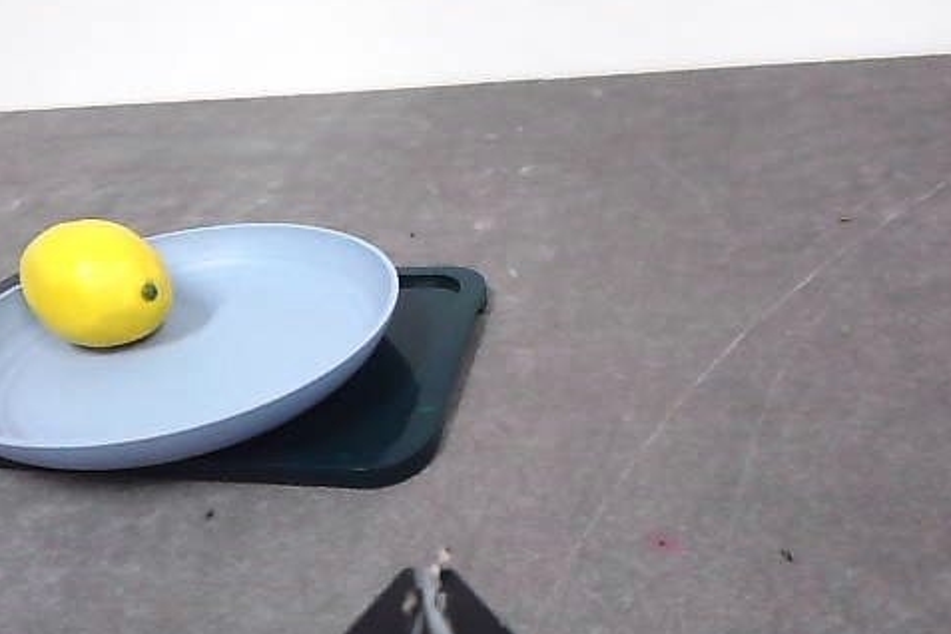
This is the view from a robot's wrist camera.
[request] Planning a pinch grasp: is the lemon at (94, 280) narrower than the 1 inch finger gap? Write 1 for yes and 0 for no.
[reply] 0
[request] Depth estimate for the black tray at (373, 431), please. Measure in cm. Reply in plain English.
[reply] The black tray at (373, 431) sits 34.6 centimeters from the camera.
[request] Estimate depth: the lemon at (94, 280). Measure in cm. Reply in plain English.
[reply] The distance between the lens and the lemon at (94, 280) is 38.4 centimeters.
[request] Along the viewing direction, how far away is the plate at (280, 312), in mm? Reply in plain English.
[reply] The plate at (280, 312) has a depth from the camera of 422 millimeters.
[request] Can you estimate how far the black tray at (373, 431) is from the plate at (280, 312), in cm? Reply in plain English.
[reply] The distance separating the plate at (280, 312) and the black tray at (373, 431) is roughly 10.6 centimeters.
